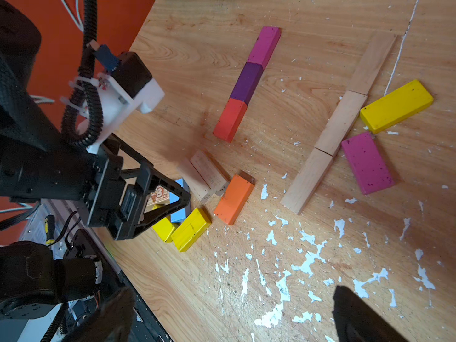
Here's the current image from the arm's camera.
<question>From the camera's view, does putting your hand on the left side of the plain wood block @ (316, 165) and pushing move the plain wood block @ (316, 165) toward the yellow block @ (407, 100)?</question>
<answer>Yes.</answer>
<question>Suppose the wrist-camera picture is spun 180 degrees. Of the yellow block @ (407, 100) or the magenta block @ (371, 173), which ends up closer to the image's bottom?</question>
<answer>The yellow block.</answer>
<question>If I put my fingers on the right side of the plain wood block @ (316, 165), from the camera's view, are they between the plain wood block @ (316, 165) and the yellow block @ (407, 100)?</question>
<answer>Yes.</answer>
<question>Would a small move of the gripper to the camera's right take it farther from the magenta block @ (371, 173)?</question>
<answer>No.</answer>
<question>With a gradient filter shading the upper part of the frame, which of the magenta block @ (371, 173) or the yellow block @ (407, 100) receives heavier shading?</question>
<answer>The yellow block.</answer>
